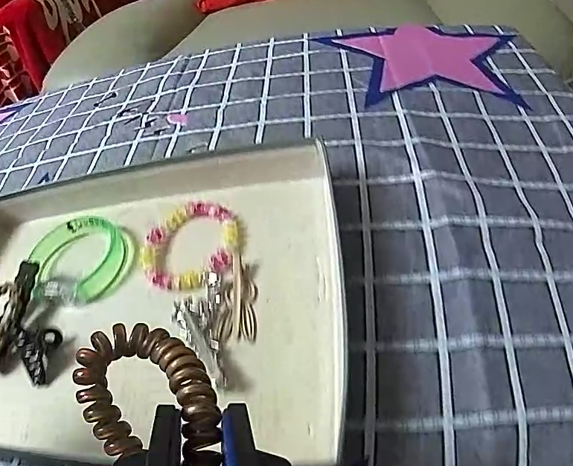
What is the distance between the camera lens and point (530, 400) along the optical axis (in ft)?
0.652

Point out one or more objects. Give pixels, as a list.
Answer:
- brown coil hair tie [151,385]

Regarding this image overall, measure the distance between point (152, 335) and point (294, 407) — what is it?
0.361 ft

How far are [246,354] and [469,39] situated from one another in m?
0.435

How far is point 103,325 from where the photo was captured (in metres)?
0.262

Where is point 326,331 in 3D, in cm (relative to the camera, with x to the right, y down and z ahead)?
(2.2, 5.2, 24.2)

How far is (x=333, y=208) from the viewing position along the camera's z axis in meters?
0.263

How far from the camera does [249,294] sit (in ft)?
0.865

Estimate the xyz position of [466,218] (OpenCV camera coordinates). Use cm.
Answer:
(11.8, -1.3, 28.2)

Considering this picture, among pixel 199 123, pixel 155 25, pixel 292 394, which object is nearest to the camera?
pixel 292 394

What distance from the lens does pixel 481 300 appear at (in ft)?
0.795

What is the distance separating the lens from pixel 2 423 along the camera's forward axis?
22.2 centimetres

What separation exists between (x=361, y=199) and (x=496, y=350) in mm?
135

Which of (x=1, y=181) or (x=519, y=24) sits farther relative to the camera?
(x=519, y=24)

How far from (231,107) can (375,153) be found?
14.9cm

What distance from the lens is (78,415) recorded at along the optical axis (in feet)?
0.730

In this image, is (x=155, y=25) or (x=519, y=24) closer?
(x=519, y=24)

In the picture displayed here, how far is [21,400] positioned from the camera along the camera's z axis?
232mm
